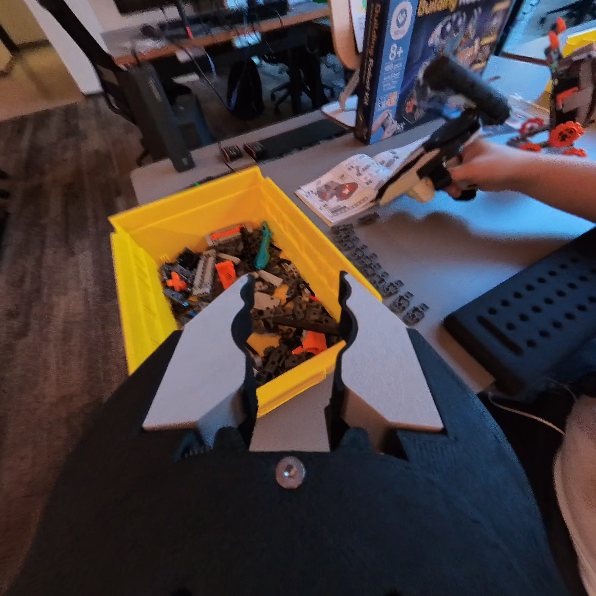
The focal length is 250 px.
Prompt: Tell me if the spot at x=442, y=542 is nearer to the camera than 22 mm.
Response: No

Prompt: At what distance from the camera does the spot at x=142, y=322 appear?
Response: The camera sees the spot at x=142, y=322 at a depth of 253 mm.

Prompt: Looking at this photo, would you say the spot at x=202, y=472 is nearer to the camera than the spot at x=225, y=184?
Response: Yes

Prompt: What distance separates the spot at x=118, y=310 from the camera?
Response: Seen from the camera, the spot at x=118, y=310 lies at a depth of 1270 mm.

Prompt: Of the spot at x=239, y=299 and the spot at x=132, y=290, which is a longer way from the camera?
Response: Out of the spot at x=239, y=299 and the spot at x=132, y=290, the one further from the camera is the spot at x=132, y=290.

